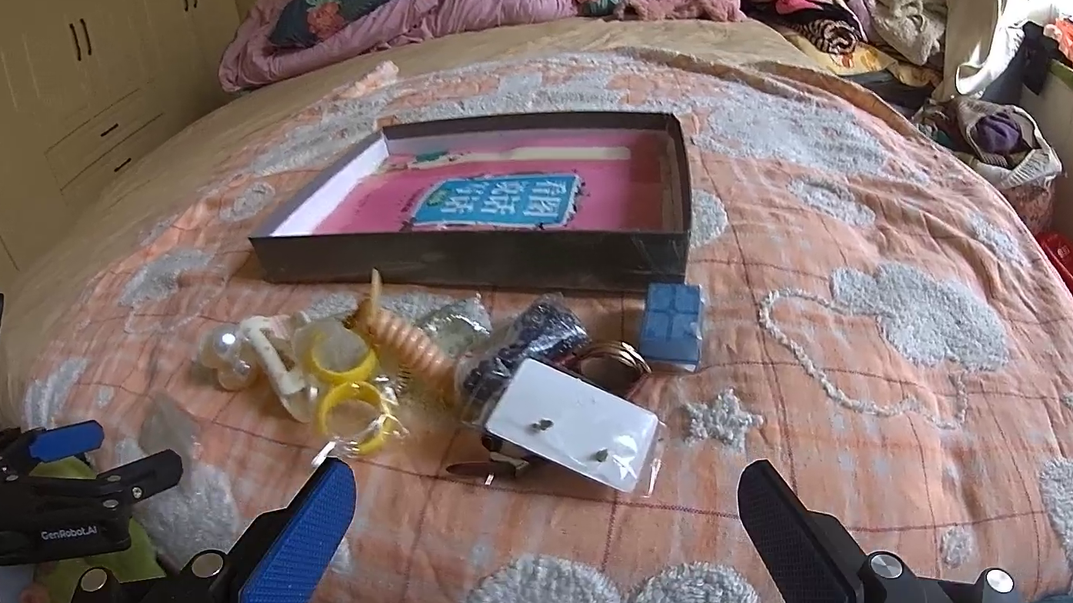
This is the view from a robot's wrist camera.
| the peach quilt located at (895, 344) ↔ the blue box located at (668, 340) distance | 14.0 cm |
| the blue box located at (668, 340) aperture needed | 2.9 cm |
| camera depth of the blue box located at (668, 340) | 22.1 cm |
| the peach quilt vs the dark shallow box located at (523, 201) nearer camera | the peach quilt |
